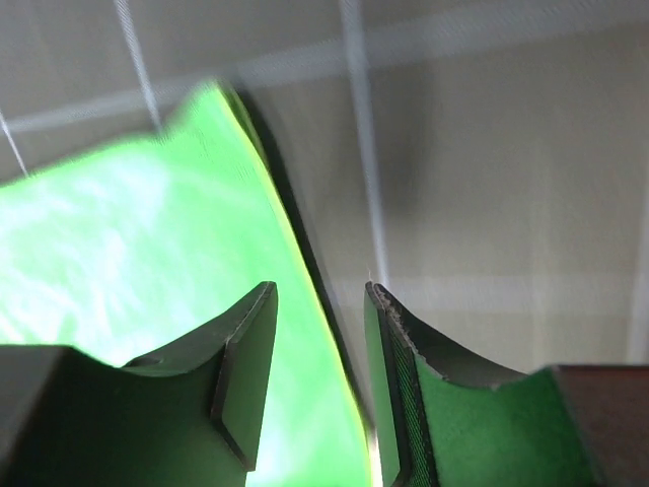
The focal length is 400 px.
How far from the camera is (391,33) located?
14.6 cm

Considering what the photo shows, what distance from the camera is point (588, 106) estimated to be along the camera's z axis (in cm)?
13.6

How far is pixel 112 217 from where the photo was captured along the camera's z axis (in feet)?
0.75

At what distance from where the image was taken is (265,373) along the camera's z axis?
121 millimetres

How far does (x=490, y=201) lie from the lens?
15.9 cm

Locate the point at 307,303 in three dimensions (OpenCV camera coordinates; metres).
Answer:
(-0.010, 0.032, 0.209)

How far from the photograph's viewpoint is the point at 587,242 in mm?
153

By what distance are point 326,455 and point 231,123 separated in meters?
0.21

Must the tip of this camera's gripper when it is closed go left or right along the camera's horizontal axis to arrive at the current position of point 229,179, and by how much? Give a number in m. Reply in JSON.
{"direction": "left", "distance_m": 0.044}

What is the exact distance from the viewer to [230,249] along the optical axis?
0.21 m

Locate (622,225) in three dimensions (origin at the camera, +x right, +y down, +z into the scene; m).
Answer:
(0.111, -0.006, 0.147)

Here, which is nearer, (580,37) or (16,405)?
(16,405)

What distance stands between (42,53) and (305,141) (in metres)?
0.15

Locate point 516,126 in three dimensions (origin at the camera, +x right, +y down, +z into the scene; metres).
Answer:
(0.070, -0.043, 0.145)

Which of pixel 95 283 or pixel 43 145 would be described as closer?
pixel 43 145

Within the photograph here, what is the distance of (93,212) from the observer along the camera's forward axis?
0.23 meters

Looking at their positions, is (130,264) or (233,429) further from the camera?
(130,264)

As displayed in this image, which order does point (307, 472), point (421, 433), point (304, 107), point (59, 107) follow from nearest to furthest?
1. point (421, 433)
2. point (304, 107)
3. point (59, 107)
4. point (307, 472)

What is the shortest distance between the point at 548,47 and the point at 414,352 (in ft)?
0.39

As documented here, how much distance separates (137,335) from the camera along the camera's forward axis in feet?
0.87

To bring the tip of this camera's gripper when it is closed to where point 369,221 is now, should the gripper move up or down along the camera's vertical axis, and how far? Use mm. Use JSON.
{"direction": "up", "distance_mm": 28}

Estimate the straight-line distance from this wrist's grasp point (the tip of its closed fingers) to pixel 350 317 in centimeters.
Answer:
6.0

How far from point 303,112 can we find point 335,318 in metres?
0.10

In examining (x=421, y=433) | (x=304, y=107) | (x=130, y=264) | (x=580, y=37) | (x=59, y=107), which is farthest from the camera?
(x=130, y=264)

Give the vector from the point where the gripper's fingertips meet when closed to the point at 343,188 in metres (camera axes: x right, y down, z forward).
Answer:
(0.010, -0.042, 0.027)

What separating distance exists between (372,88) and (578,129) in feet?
0.25

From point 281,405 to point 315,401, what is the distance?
0.085 feet
